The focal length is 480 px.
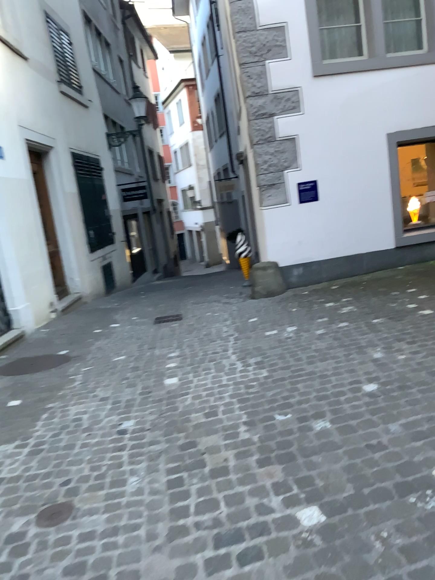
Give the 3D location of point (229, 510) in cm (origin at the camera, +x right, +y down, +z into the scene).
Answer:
(5, 94, 200)

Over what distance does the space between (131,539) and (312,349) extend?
229 centimetres

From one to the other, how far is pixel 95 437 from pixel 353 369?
1723 millimetres

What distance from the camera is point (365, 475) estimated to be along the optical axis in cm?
204

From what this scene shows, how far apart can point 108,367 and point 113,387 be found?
1.99 ft

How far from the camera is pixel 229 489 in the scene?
214cm

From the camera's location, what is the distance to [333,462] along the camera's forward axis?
219 cm

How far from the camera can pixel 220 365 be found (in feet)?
12.9

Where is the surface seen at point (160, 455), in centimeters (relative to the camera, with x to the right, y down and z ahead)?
(-30, 91, 256)

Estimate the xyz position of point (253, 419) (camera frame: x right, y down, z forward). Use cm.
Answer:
(22, 79, 280)

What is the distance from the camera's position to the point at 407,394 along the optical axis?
8.81 feet

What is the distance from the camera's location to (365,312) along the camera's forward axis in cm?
463

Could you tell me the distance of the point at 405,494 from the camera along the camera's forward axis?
188 centimetres

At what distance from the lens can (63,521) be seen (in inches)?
82.7

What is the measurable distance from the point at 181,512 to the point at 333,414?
3.37 ft

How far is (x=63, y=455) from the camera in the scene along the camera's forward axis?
2.72 metres

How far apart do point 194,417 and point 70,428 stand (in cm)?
82
